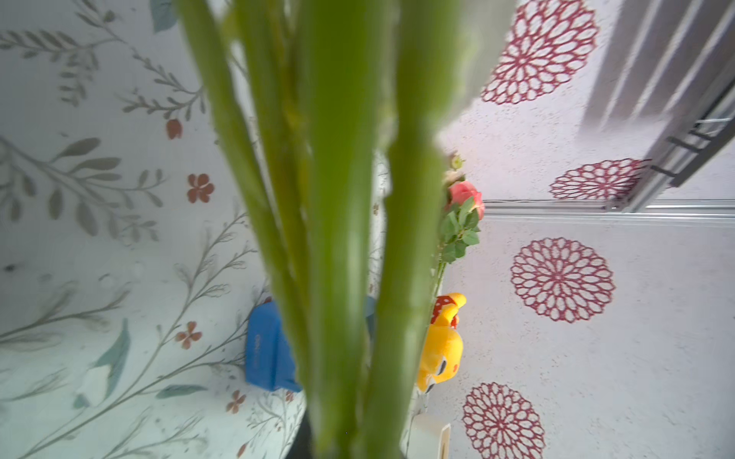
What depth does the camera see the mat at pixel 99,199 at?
~10.7 centimeters.
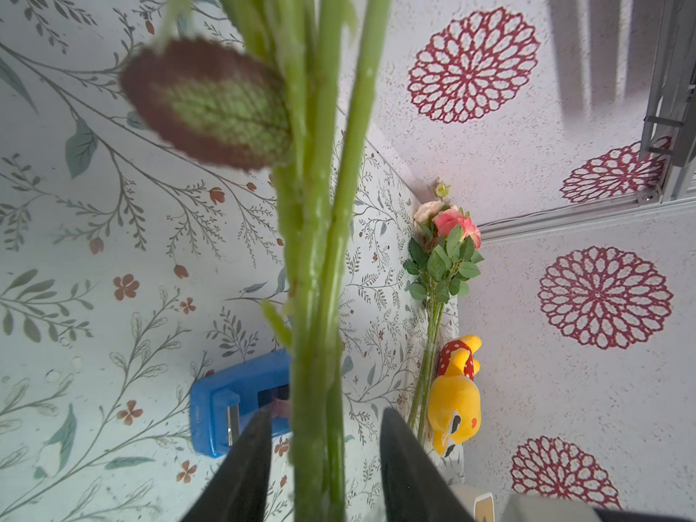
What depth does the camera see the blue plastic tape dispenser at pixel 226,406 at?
~19.9 centimeters.
